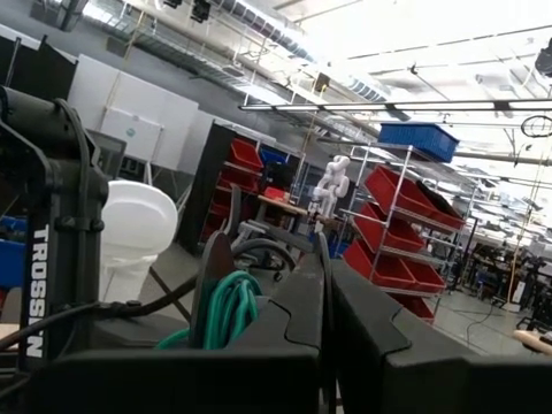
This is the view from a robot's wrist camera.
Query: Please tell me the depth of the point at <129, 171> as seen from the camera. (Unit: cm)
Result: Approx. 441.7 cm
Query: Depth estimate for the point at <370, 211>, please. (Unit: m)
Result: Approx. 3.030 m
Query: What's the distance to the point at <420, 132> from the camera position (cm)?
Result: Approx. 281.3 cm
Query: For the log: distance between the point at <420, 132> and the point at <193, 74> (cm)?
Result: Approx. 338.0 cm
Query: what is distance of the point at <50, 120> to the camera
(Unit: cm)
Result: Approx. 32.4 cm
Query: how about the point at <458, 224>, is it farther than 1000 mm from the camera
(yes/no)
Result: Yes
